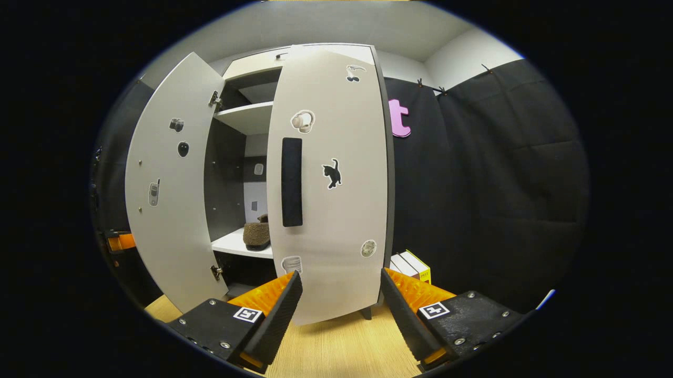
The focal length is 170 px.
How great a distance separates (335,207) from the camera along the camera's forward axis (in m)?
0.334

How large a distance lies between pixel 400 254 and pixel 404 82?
1.309m

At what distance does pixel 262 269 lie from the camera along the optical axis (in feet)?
1.889

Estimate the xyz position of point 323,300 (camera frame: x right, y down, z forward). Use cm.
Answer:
(-3.5, 30.4, 34.1)

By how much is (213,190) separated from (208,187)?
0.096 ft

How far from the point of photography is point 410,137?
0.924m

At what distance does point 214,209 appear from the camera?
18.17 inches

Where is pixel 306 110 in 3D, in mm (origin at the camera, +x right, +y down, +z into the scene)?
(-62, -195, 305)

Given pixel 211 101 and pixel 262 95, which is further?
pixel 262 95

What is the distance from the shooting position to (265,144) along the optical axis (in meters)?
0.686

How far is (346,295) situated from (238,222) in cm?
54.2

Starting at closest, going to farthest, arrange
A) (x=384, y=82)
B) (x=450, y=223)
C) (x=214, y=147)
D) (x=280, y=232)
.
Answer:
(x=280, y=232)
(x=384, y=82)
(x=214, y=147)
(x=450, y=223)

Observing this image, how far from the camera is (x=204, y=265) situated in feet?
1.105

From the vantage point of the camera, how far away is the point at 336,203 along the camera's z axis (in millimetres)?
334

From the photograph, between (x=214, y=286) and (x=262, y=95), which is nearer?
(x=214, y=286)

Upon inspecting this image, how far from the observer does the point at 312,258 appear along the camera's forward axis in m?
0.326

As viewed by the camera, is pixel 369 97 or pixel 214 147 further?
pixel 214 147

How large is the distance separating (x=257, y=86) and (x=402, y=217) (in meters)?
1.056

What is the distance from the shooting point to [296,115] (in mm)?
300

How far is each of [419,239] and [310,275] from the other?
843mm

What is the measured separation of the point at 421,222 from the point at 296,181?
909 millimetres

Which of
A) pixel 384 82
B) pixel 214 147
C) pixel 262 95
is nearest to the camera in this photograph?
pixel 384 82

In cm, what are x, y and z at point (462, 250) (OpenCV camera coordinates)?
(82.8, 42.7, 81.8)
